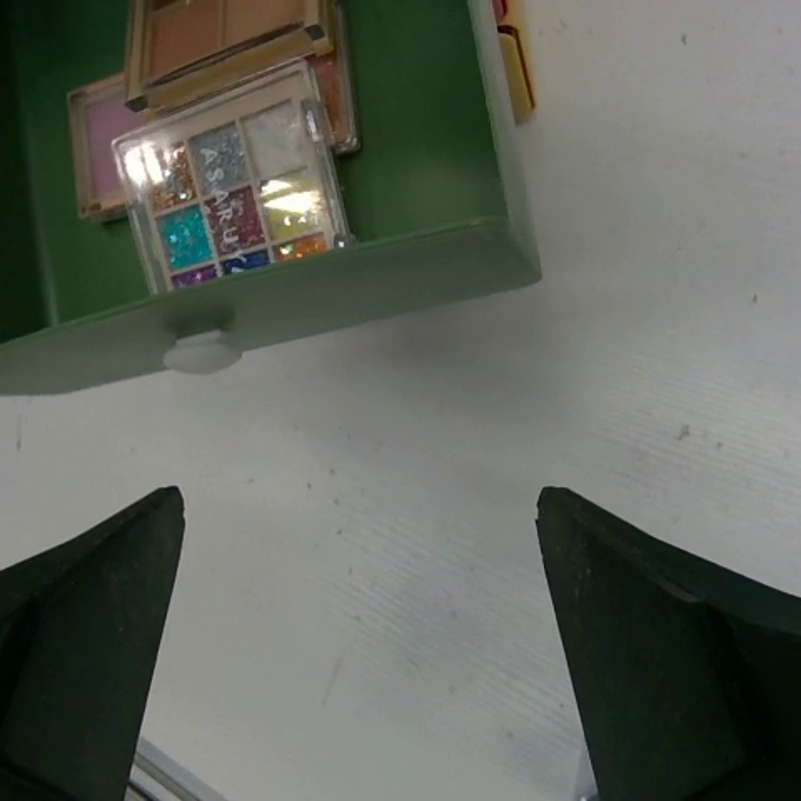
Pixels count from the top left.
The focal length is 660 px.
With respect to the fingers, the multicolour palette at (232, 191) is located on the left.
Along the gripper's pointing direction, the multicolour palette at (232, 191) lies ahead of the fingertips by 0.100 m.
